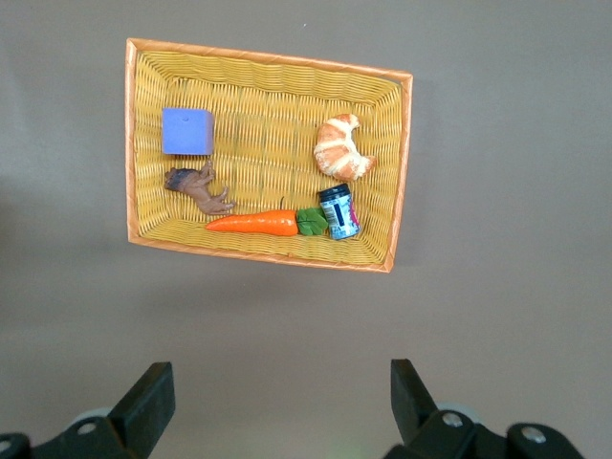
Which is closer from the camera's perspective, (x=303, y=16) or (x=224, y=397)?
(x=303, y=16)

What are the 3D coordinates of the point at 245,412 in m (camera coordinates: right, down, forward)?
(-0.107, 0.308, 0.625)

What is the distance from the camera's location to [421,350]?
24.22 inches

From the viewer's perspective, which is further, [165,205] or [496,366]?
[496,366]

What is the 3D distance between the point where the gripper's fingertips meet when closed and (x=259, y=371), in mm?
489

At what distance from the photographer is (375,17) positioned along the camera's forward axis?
1.784ft

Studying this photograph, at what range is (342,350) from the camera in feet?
2.009

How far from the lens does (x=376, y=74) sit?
0.499 meters

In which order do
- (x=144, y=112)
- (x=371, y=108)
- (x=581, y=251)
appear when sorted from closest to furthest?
(x=144, y=112)
(x=371, y=108)
(x=581, y=251)

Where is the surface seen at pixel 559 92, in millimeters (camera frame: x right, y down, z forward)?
(384, -212, 560)

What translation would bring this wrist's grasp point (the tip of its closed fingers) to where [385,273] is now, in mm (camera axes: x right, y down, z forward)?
(124, 2, 379)

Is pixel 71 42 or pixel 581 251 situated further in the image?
pixel 581 251

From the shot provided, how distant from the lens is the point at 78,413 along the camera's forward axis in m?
0.621

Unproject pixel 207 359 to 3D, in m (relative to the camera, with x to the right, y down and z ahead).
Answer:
(-0.168, 0.212, 0.611)

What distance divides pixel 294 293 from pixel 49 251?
397 mm

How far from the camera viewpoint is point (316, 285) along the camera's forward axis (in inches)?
23.51

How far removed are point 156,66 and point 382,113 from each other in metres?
0.327

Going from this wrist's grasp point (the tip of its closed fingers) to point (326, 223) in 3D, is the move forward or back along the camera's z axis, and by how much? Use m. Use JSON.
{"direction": "forward", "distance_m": 0.386}

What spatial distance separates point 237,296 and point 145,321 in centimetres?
15.7

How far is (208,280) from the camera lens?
23.39 inches

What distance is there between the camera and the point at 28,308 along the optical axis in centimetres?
59.7

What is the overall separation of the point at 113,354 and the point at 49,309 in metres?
0.126

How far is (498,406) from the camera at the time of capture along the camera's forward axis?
63.1 cm

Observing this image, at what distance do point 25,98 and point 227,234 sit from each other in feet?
1.205

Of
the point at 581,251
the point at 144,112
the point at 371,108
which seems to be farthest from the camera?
the point at 581,251

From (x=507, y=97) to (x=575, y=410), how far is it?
544 mm

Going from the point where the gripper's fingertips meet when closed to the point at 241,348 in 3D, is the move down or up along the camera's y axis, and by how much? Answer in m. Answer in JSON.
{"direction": "down", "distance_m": 0.134}
